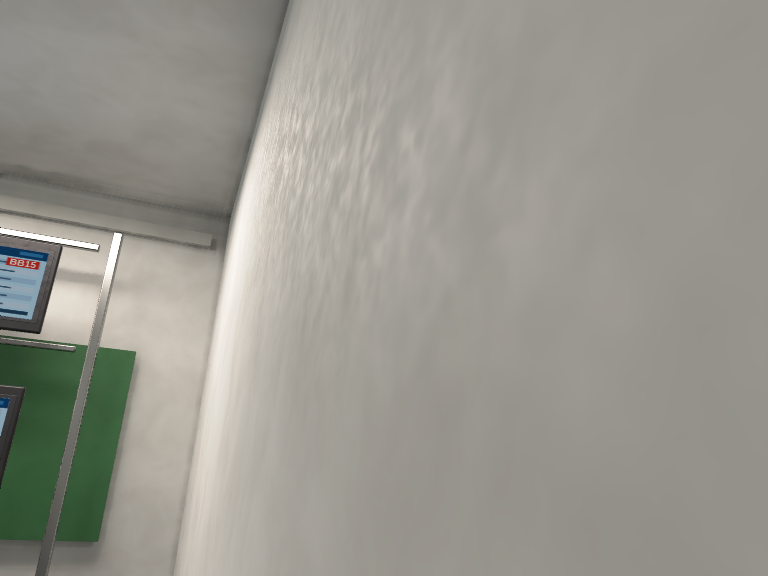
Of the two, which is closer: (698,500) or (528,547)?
(698,500)

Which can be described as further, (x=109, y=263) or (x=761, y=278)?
(x=109, y=263)

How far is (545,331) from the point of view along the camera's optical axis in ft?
1.05

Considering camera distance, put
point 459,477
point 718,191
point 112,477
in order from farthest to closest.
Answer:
point 112,477 → point 459,477 → point 718,191

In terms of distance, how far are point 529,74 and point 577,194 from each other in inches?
4.62

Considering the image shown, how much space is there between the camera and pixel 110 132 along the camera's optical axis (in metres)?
3.63

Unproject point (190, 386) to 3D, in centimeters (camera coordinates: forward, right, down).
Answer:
(424.9, -142.9, 72.8)

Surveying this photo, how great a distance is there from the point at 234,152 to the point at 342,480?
3.45m

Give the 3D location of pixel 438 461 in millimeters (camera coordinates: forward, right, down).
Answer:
(418, 40, 126)

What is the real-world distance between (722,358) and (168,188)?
4504 millimetres

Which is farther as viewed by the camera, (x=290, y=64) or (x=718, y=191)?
(x=290, y=64)

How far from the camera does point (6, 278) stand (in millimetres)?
3469

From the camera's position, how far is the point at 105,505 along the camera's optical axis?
12.497 ft

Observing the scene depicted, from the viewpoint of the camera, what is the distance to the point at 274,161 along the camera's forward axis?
1968mm

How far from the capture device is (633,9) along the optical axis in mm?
294

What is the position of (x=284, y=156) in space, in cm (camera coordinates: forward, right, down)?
(170.2, -29.4, -38.9)

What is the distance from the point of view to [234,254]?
331.6 cm

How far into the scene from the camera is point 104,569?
374.4 cm

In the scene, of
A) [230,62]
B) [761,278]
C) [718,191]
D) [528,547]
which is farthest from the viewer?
[230,62]

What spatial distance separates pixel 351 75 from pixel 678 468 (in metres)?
0.86

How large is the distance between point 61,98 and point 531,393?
3.76m

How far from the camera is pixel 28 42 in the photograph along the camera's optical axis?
289.8 cm

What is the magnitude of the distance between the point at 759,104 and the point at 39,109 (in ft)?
13.21
